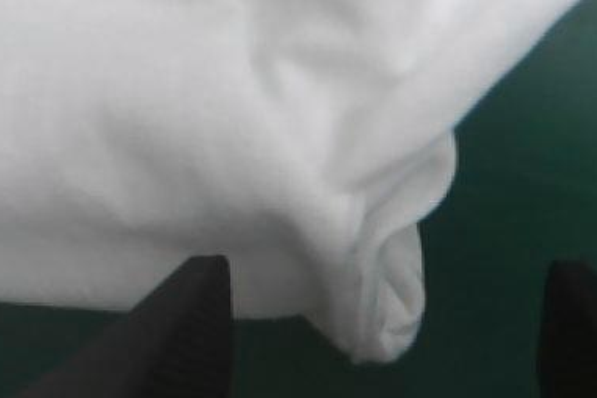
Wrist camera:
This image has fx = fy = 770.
Question: Say whether the T-shirt at <284, 38> is left of the gripper.
Answer: Yes.

Question: Would a 30 millimeters advance of the TCP along its approach vector fall short of the T-shirt at <284, 38>?
Answer: No.

